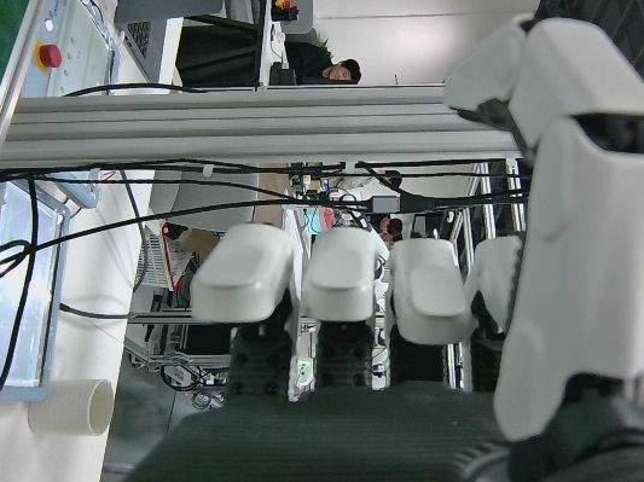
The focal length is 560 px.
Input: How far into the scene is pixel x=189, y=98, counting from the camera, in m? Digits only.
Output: 0.517
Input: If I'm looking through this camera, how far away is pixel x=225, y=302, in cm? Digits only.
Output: 14.8
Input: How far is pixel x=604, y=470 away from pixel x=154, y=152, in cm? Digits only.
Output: 47.8
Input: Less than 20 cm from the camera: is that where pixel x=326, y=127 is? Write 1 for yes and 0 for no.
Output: 0
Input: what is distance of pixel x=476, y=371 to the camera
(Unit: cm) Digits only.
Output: 17.4
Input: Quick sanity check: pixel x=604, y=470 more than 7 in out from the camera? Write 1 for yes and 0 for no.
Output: 0
